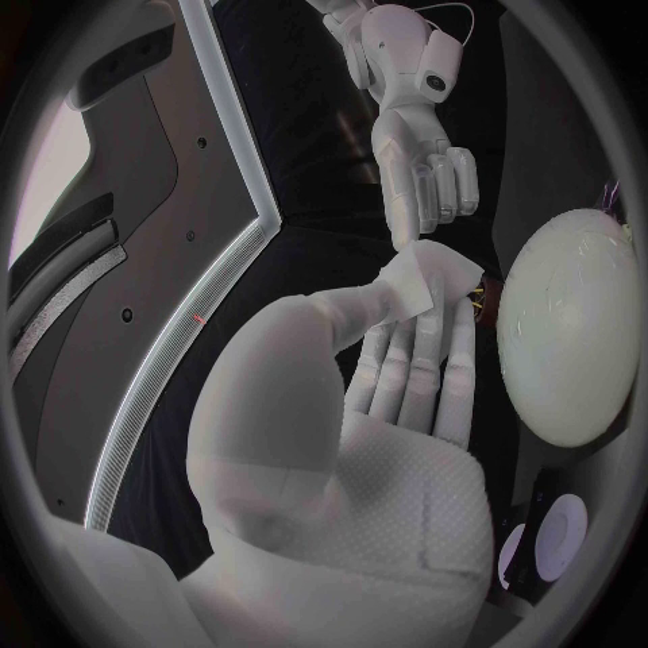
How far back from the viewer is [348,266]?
1.050 m

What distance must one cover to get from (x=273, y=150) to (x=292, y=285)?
926 millimetres

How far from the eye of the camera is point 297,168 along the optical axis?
118.6 cm

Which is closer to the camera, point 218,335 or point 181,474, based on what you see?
point 181,474

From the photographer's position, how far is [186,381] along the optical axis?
3.376 ft

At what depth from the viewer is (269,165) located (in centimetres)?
128.0

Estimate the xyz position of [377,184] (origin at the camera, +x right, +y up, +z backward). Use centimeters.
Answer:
(32.2, 70.8, -99.8)

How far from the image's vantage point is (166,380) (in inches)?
43.07

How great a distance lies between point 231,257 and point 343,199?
952 millimetres

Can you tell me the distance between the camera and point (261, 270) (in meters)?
1.354

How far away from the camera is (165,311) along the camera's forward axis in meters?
1.026

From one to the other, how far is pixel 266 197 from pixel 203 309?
3.077 ft

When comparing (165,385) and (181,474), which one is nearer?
(181,474)

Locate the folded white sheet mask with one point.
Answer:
[431, 284]

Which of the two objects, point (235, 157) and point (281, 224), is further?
point (281, 224)

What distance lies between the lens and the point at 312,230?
4.619 ft

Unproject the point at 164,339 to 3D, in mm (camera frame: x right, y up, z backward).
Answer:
(-1205, -88, -1045)

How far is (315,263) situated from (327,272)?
129 millimetres
